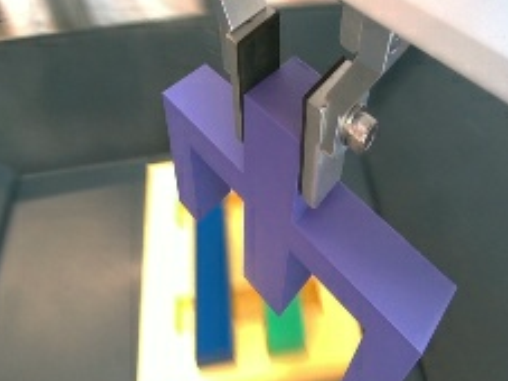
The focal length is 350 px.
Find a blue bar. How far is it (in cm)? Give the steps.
Pixel: (213, 332)
Opposite edges: (198, 286), (229, 286)
Span in pixels = 229 - 198 = 31 px
True span ≈ 3.2 cm
Depth = focal length * true span / span in pixels = 350 * 3.2 / 31 = 36.1 cm
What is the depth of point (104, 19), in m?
0.555
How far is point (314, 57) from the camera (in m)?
0.484
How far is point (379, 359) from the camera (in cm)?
14.4
